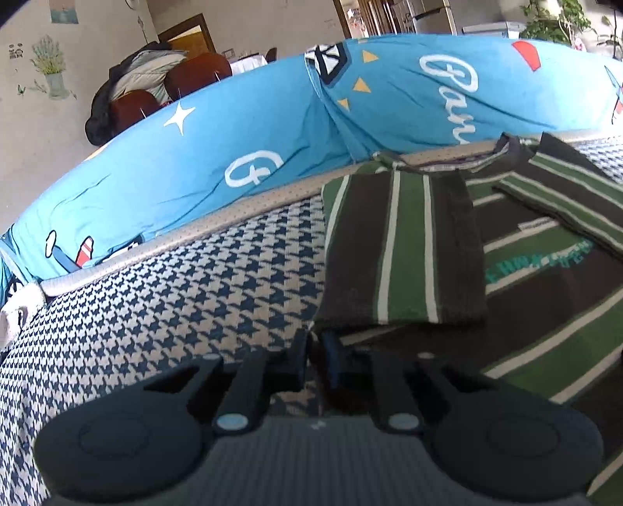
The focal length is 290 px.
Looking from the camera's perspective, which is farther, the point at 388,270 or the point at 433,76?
the point at 433,76

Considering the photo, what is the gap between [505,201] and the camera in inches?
8.58

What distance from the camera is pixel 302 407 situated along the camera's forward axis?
0.493 feet

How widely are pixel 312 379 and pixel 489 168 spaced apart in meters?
0.274

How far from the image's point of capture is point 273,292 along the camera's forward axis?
226mm

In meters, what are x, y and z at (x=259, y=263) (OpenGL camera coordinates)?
(-0.053, 0.004, -0.259)

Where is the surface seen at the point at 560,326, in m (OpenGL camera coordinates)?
(0.145, -0.035, -0.126)

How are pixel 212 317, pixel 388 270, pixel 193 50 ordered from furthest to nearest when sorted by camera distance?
pixel 193 50 → pixel 212 317 → pixel 388 270

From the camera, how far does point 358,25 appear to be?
3194 mm

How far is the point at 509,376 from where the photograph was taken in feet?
0.393

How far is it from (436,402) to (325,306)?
11.8 cm

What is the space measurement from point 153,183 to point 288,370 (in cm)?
37.3

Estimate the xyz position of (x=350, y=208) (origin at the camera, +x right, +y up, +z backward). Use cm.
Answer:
(2.8, 5.2, -24.8)

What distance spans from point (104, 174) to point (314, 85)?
333 mm

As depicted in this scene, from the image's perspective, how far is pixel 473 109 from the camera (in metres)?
0.313

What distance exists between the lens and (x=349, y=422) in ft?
0.198

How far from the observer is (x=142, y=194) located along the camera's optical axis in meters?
0.354

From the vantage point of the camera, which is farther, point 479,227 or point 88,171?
point 88,171

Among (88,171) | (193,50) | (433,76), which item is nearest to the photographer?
(433,76)

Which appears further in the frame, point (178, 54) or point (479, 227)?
point (178, 54)

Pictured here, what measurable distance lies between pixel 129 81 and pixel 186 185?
1316 millimetres

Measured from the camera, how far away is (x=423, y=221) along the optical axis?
0.223m

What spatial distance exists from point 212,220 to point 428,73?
34.1cm
